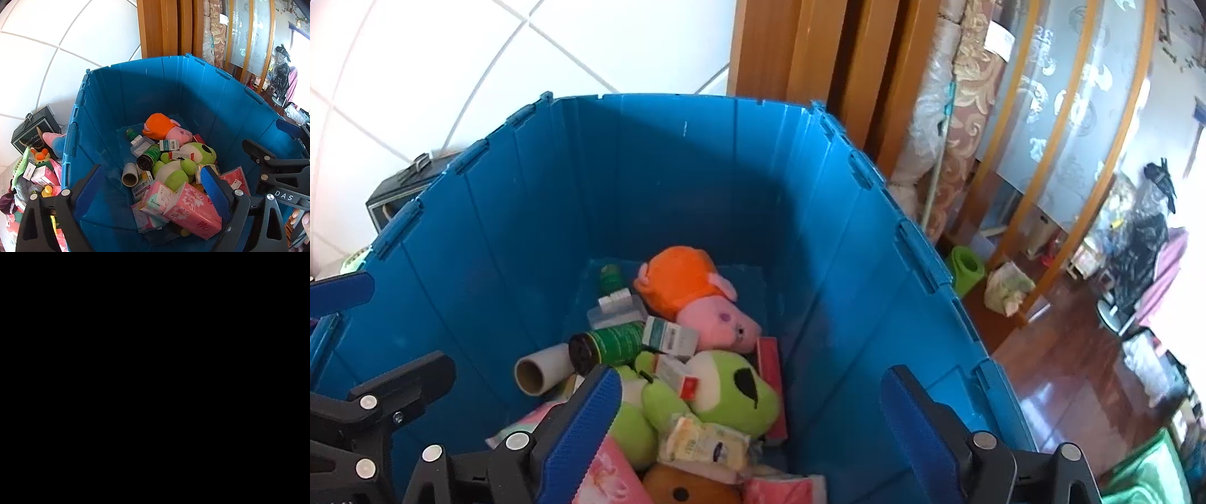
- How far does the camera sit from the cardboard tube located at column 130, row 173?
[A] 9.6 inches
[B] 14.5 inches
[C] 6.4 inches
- B
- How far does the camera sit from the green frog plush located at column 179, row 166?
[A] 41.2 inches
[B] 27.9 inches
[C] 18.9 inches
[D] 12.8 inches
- D
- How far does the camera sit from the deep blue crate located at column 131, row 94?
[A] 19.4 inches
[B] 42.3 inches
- A
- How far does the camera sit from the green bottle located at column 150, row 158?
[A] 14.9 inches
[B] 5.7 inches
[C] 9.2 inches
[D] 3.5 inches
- A
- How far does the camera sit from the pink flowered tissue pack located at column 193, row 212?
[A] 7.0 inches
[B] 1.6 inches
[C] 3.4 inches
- A
